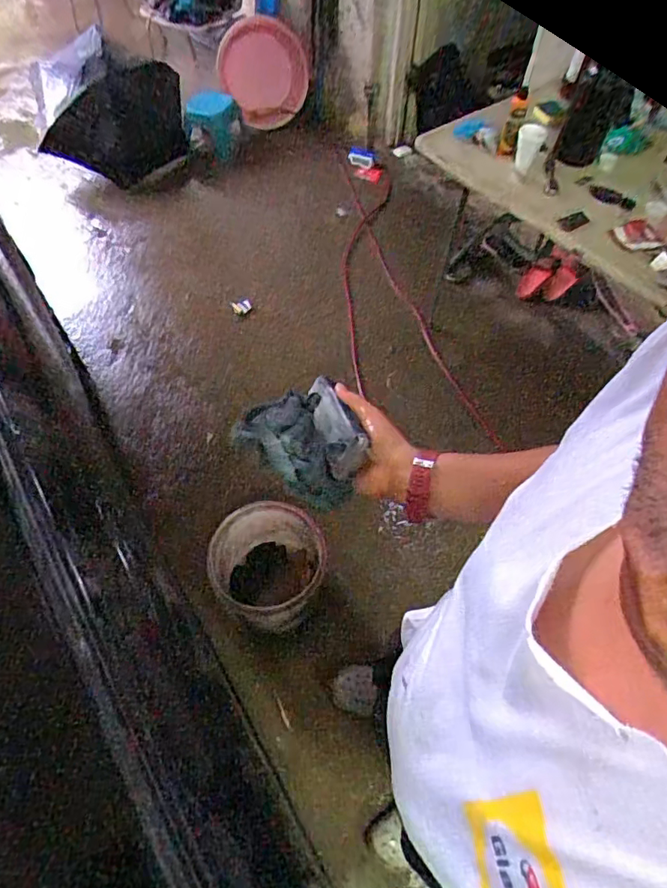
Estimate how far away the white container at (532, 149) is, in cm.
153.9
